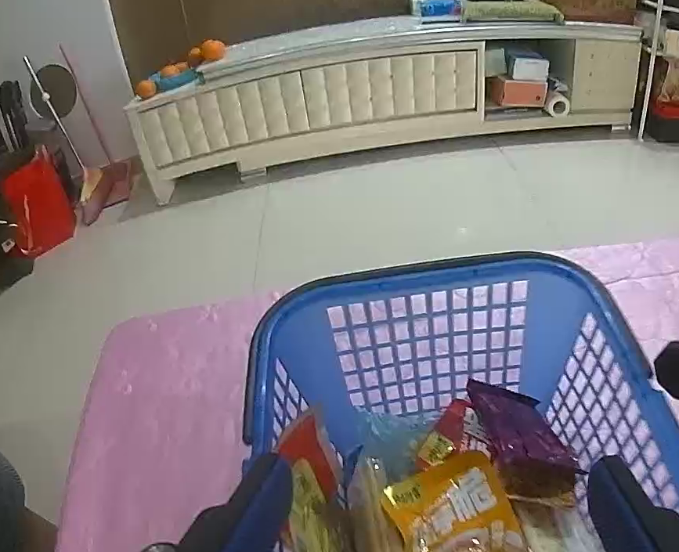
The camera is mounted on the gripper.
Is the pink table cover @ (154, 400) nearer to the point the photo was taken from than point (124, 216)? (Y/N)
Y

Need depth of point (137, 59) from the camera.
approx. 1617 mm

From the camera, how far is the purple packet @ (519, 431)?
approx. 246 mm

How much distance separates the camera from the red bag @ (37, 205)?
approx. 1472 mm

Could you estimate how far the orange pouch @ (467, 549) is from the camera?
approx. 201 mm

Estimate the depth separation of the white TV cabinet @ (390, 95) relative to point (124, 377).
approx. 1014 mm

